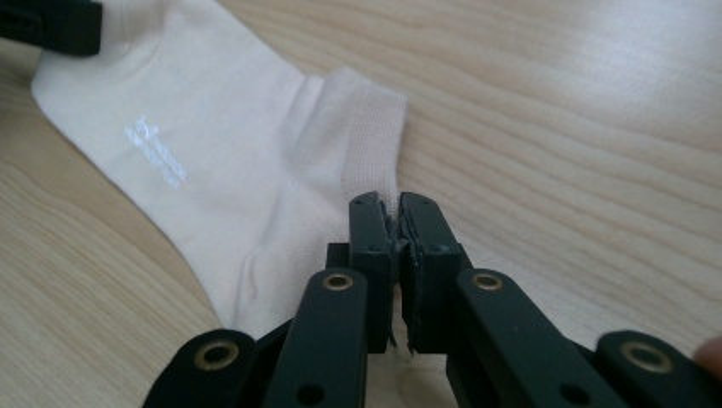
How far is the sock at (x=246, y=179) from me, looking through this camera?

The sock at (x=246, y=179) sits about 117 millimetres away.

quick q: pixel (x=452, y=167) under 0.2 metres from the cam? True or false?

True

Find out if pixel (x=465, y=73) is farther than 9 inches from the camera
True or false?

False

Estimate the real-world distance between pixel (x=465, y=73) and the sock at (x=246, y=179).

Best guess: 96 millimetres.

